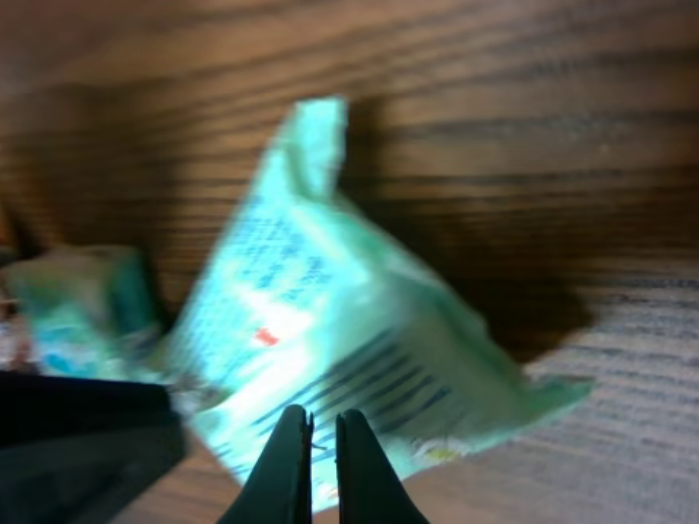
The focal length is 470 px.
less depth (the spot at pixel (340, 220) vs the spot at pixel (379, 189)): spot at pixel (340, 220)
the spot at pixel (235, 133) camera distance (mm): 126
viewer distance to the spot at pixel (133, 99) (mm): 141
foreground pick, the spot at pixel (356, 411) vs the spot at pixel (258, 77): spot at pixel (356, 411)
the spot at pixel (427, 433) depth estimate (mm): 94
